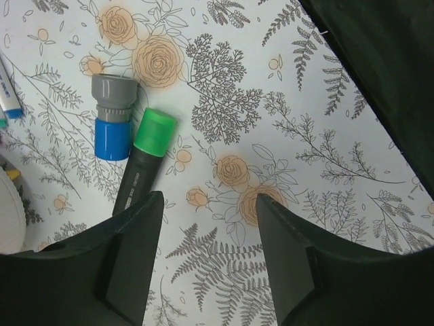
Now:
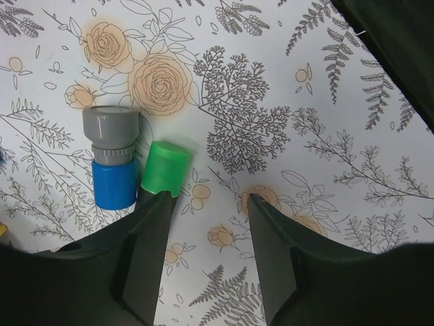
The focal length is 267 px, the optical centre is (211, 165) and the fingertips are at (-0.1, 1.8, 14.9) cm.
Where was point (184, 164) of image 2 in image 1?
[171, 129]
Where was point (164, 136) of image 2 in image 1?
[157, 104]
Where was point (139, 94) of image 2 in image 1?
[140, 68]
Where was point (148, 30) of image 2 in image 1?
[152, 16]
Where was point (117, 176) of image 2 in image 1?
[115, 132]
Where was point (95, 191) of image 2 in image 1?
[96, 145]
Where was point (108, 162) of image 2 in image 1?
[108, 119]
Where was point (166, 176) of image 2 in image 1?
[155, 138]
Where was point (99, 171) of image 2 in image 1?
[100, 126]
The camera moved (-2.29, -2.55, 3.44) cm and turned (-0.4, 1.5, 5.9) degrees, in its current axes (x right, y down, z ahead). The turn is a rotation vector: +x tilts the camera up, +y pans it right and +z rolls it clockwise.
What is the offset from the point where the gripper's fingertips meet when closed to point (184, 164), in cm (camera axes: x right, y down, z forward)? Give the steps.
Same point in image 1: (171, 129)
Lens distortion: small
Without the rotation = (171, 129) rotated by (0.4, -1.5, -5.9) degrees = (160, 132)
Parallax in y = 132 − 164 = -32 px
Pixels from centre = 132 − 165 = -33 px
Depth = (focal length × move down − pixels from centre × move ahead) / parallax = (267 × (-2.55) − (-33) × 3.44) / (-32) = (-680.85 − (-113.52)) / (-32) = -567.33 / (-32) = 17.7 cm
Right of the camera = (x − centre x) × depth / focal length = (184 − 211) × 17.7 / 267 = -1.8 cm
Down from the camera = (y − centre y) × depth / focal length = (164 − 165) × 17.7 / 267 = -0.1 cm
From the fingertips = (right, down, depth) − fingertips = (-1.8, -0.1, 17.7) − (-0.1, 1.8, 14.9) = (-1.7, -1.9, 2.8) cm
Between the fingers? no
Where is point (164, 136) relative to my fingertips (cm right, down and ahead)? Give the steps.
Same point in image 1: (157, 104)
Lens distortion: small
Without the rotation = (157, 104) rotated by (0.4, -1.5, -5.9) degrees = (143, 108)
Parallax in y = 108 − 136 = -28 px
Pixels from centre = 108 − 165 = -57 px
Depth = (focal length × move down − pixels from centre × move ahead) / parallax = (267 × (-2.55) − (-57) × 3.44) / (-28) = (-680.85 − (-196.08)) / (-28) = -484.77 / (-28) = 17.3 cm
Right of the camera = (x − centre x) × depth / focal length = (164 − 211) × 17.3 / 267 = -3.0 cm
Down from the camera = (y − centre y) × depth / focal length = (136 − 165) × 17.3 / 267 = -1.9 cm
From the fingertips = (right, down, depth) − fingertips = (-3.0, -1.9, 17.3) − (-0.1, 1.8, 14.9) = (-2.9, -3.7, 2.4) cm
Between the fingers? no
